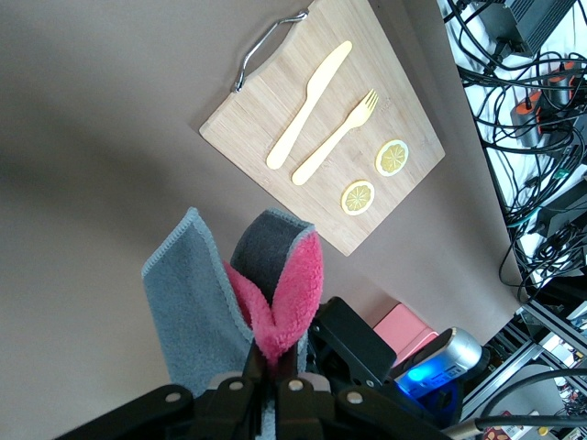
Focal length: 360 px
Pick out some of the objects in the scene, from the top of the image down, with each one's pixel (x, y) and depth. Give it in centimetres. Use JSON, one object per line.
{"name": "black power adapter", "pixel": [526, 25], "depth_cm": 48.2}
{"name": "wooden fork", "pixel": [363, 111], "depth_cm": 47.8}
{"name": "wooden cutting board", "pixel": [249, 122], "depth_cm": 41.4}
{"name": "lemon slice", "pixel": [393, 156], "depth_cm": 54.8}
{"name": "lemon slice", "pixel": [359, 196], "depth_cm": 55.8}
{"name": "black power adapter", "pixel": [571, 204], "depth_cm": 86.4}

